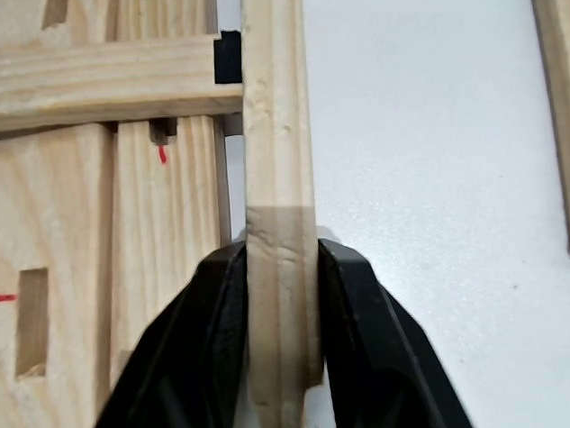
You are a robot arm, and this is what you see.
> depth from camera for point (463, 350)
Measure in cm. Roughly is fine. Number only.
10
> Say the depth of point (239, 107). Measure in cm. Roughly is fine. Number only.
10
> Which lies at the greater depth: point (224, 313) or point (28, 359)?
point (28, 359)
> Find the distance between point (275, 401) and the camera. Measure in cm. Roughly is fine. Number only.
7
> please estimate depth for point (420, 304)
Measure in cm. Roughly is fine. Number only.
10
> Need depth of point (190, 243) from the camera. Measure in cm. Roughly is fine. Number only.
10
